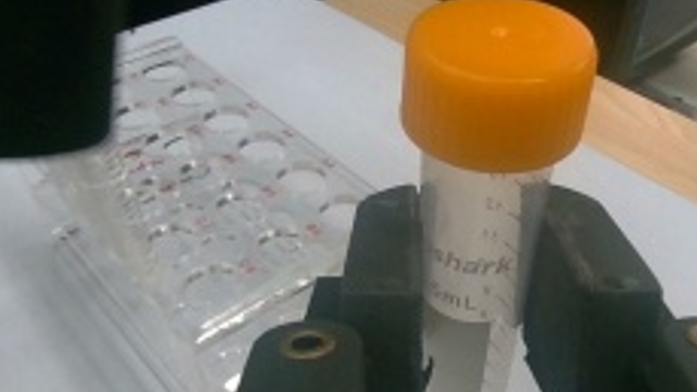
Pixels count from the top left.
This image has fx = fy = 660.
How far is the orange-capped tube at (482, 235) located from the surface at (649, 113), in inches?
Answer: 15
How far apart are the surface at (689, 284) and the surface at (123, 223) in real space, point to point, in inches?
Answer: 9
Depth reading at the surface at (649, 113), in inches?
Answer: 16
